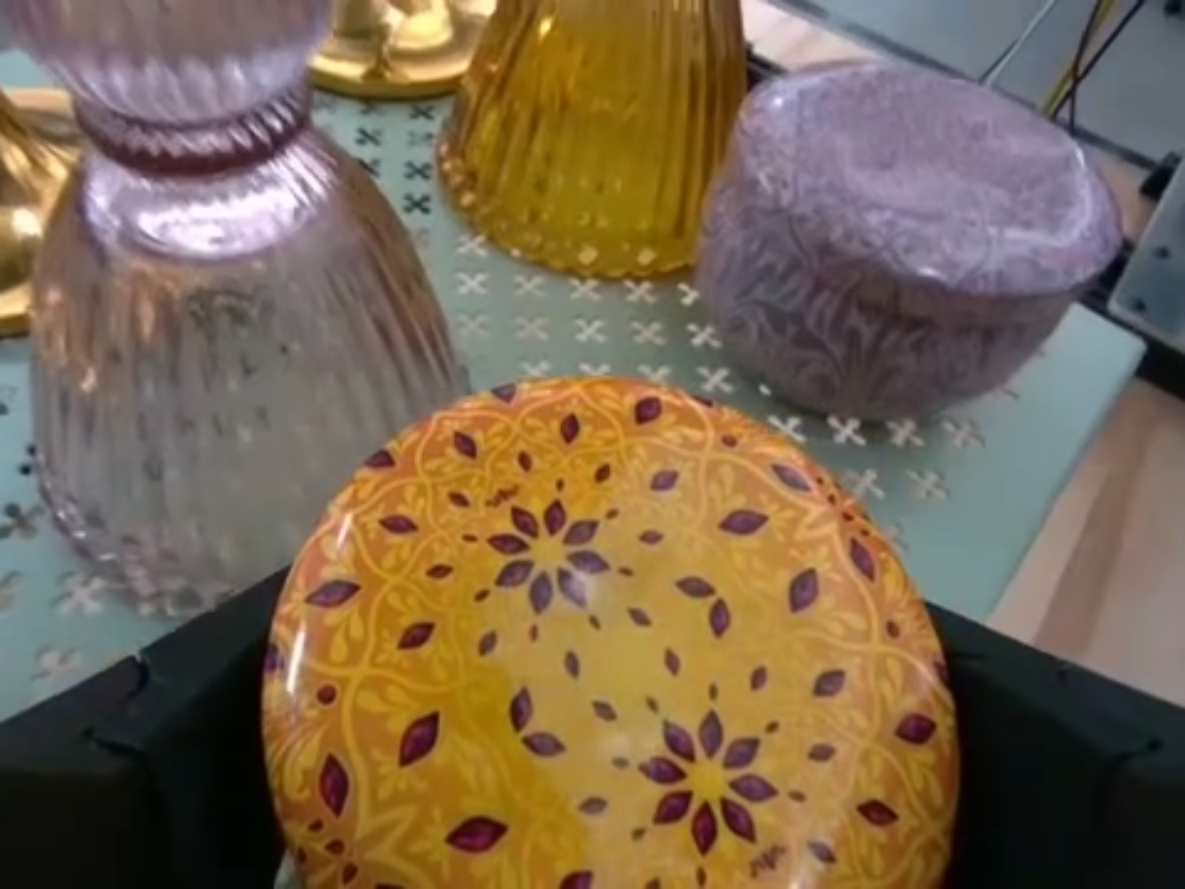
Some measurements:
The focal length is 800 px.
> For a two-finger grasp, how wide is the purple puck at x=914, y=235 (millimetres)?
57 millimetres
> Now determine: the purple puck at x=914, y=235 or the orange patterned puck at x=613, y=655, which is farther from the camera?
The purple puck
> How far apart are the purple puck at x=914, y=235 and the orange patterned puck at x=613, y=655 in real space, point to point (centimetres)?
8.9 centimetres
